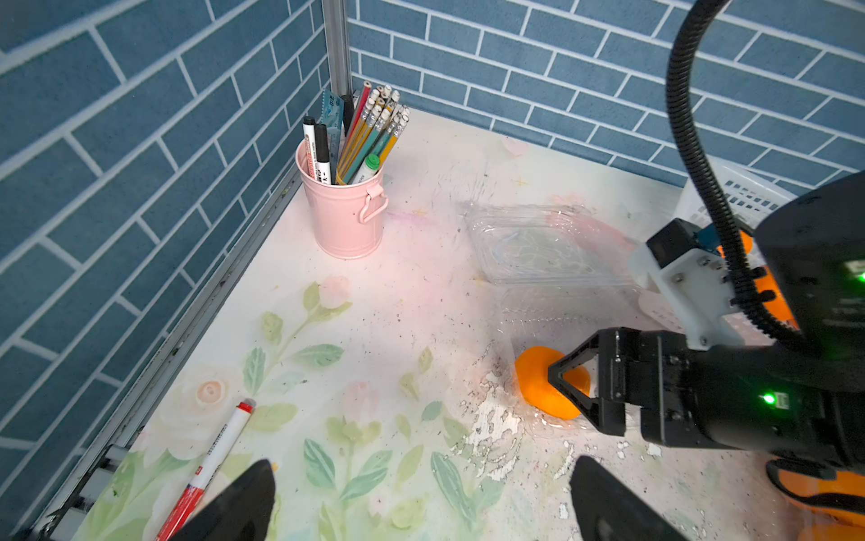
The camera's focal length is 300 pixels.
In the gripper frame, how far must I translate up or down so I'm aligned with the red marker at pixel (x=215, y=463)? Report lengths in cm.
16.8 centimetres down.

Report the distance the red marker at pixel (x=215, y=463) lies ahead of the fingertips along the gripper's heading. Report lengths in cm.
Approx. 11.6 centimetres.

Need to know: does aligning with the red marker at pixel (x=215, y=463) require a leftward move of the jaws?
Yes.

